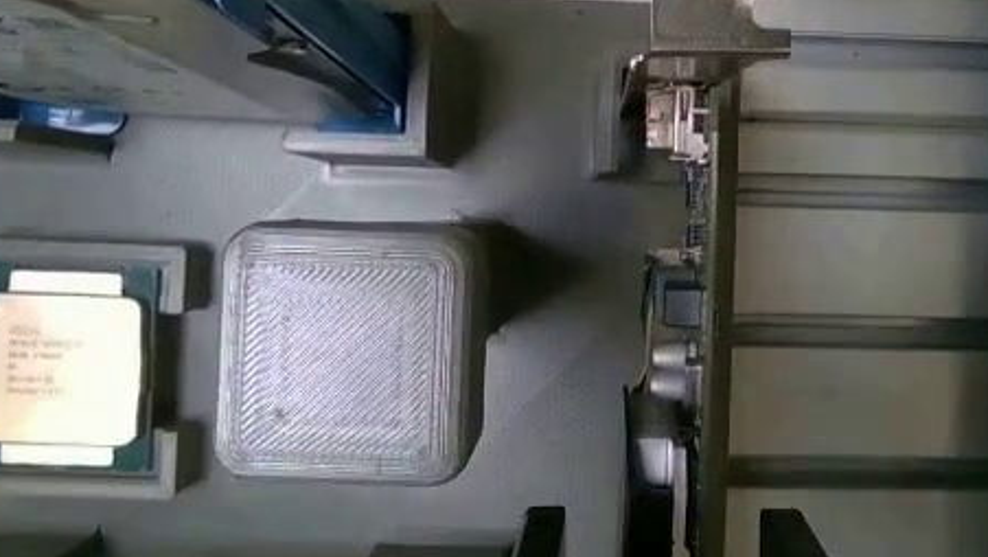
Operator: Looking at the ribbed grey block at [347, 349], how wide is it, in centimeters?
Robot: 2.9 centimeters
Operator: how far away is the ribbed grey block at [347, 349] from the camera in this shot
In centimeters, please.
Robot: 9.3 centimeters
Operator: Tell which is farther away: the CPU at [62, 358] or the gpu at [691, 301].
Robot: the CPU
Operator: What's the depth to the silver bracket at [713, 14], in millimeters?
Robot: 117 millimeters
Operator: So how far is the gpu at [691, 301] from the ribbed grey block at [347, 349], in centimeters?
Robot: 8.4 centimeters
